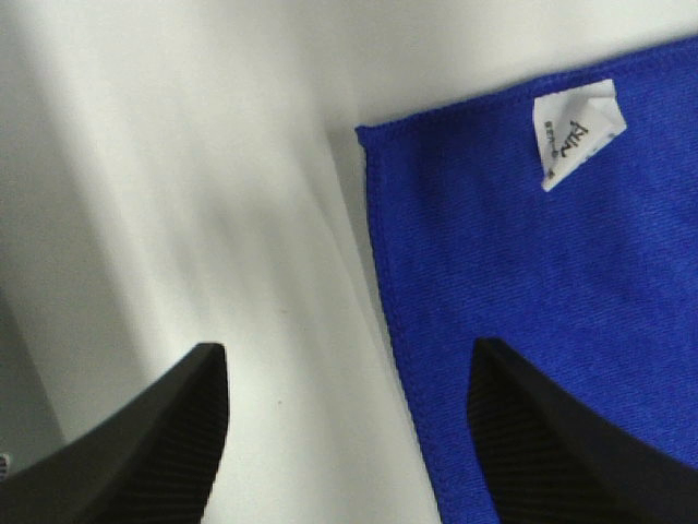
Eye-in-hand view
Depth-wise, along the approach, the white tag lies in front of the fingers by 6 cm.
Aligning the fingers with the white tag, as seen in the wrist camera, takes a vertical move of 5 cm up.
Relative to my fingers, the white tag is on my right.
